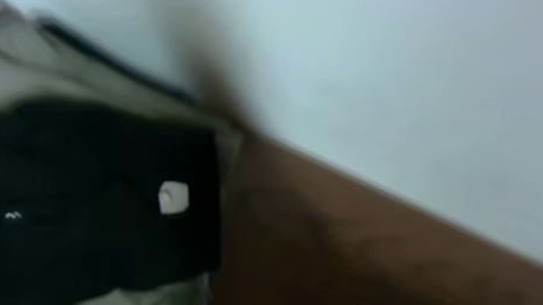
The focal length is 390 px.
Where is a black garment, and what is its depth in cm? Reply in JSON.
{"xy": [64, 233], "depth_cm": 32.8}
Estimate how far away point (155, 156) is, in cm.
36.1
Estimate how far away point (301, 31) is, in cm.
36.8
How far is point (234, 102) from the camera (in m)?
0.50
